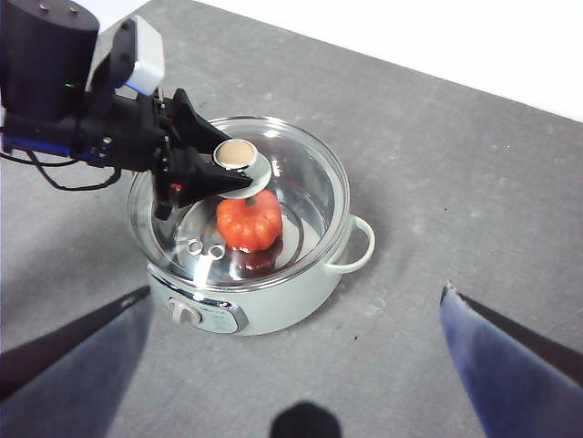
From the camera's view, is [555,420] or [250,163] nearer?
[555,420]

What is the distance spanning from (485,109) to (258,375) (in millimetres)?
586

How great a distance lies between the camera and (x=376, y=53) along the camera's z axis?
818 mm

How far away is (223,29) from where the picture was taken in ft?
2.916

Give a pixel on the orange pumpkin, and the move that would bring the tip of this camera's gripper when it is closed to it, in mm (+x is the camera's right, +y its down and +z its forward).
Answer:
(248, 224), offset (-57, -19, 329)

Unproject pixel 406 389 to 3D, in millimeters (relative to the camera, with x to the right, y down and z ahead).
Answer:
(121, 192, 462)

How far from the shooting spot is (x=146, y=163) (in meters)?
0.361

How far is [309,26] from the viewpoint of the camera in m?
0.856

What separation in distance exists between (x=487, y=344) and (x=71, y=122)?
1.070ft

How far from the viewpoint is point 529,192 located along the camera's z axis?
619mm

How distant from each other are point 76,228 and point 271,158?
1.006 ft

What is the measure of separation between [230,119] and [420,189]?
0.306 meters

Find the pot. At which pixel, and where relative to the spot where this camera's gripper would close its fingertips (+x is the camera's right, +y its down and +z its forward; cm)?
(291, 302), offset (-0.7, 6.3, 29.7)

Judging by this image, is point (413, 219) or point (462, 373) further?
point (413, 219)

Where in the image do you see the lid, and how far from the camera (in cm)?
(310, 174), 52.0 cm

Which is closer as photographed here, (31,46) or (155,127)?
(31,46)

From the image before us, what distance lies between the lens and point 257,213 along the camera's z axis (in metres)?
0.469

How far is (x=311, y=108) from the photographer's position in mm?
737

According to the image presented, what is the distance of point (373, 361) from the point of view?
48.0 cm

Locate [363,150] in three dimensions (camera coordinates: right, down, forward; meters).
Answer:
(0.107, -0.111, 0.676)
